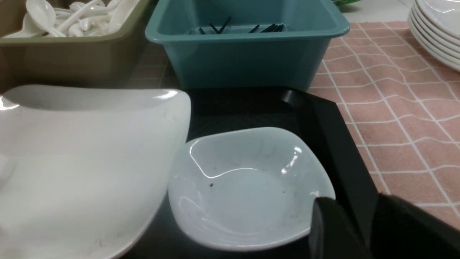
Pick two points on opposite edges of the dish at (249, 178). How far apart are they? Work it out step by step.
Physical size: about 13.0 cm
Edges: (170, 202), (328, 178)
Size in pixels = sqrt((328 - 170)^2 + (202 - 178)^2) = 160 px
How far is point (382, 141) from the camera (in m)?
0.347
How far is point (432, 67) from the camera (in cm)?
46.7
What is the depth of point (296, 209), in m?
0.277
